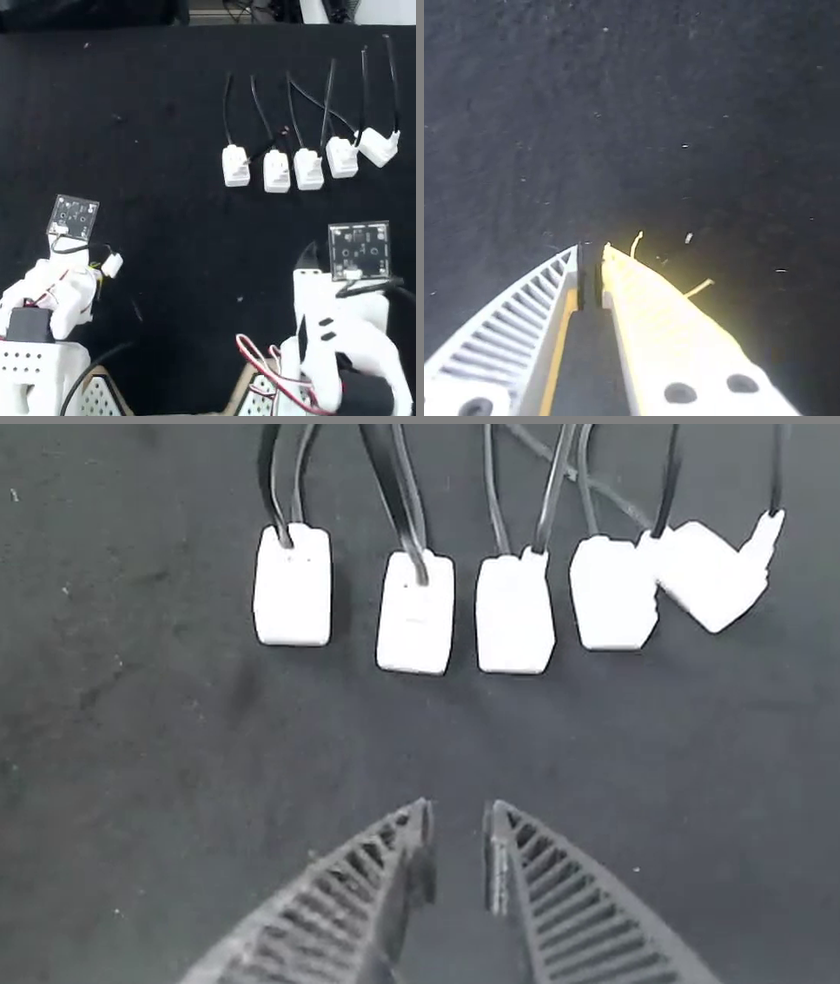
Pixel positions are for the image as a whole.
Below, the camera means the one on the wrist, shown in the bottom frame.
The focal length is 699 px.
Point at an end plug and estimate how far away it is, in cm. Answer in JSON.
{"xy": [709, 572], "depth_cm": 31.7}
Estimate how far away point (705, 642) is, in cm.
31.2
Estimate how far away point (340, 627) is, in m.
0.294
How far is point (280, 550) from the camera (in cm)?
29.6
